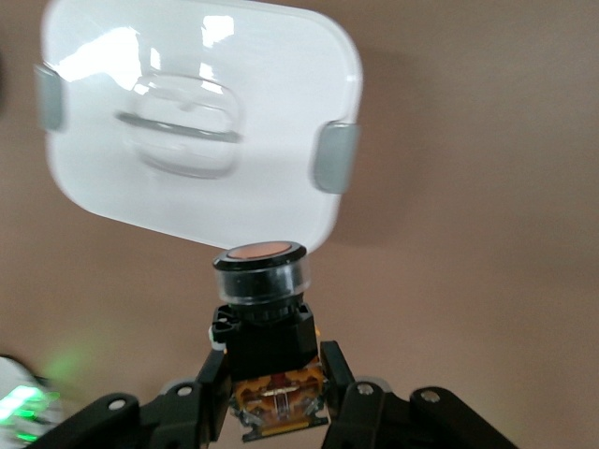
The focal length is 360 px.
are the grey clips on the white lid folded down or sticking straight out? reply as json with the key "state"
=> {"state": "folded down"}
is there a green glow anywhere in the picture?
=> yes, at the lower left
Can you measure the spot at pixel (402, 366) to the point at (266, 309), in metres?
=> 0.494
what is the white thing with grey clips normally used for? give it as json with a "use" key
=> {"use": "covering and sealing a container"}
